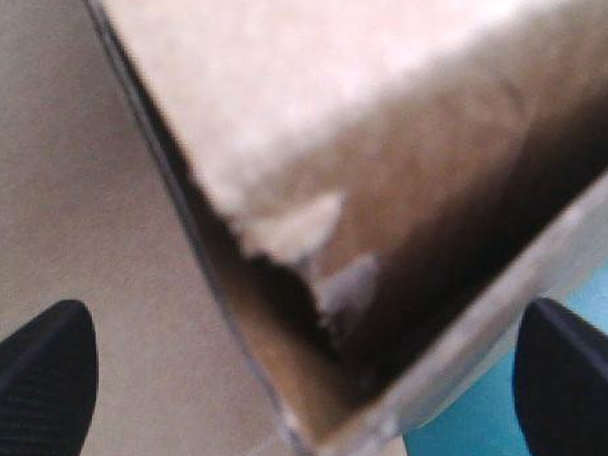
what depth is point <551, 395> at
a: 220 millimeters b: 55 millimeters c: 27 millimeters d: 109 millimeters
d
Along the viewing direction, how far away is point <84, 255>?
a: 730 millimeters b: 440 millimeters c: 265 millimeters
c
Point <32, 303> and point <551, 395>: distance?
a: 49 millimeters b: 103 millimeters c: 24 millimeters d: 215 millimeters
d
